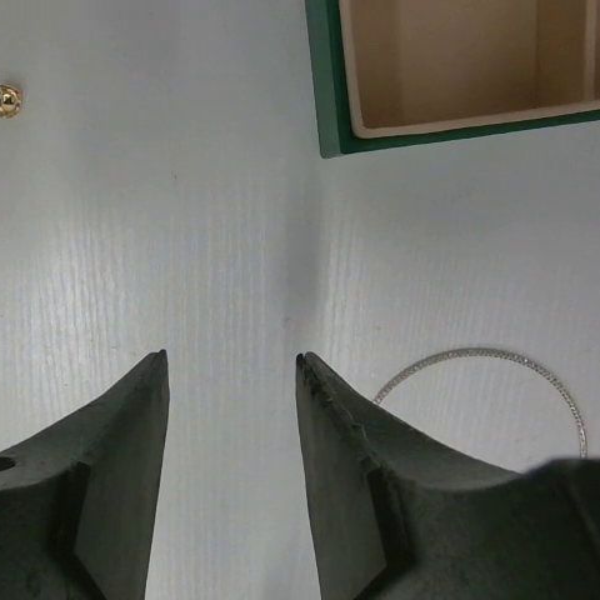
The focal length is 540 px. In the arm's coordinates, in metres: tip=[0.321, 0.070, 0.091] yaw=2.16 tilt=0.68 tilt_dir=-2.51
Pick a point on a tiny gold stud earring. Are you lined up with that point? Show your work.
Tiny gold stud earring: pixel (8, 96)
Going straight down, the gripper lands at: (240, 300)
Error right in the image ~ -0.091 m
Error up in the image ~ 0.083 m
Image right, in the arm's axes = (cos(yaw), sin(yaw)) = (cos(2.16), sin(2.16)) = (-0.556, 0.831)
Image up, in the arm's axes = (-sin(yaw), cos(yaw)) = (-0.831, -0.556)
Move = error right * image right + error up * image up = -0.091 * (-0.556, 0.831) + 0.083 * (-0.831, -0.556) = (-0.018, -0.122) m
Goal = tip + move = (0.321, 0.070) + (-0.018, -0.122) = (0.303, -0.052) m
Distance to move = sqrt((-0.018)**2 + (-0.122)**2) = 0.123 m
Lined up (within 0.02 m)? 0.123 >= 0.02, so no
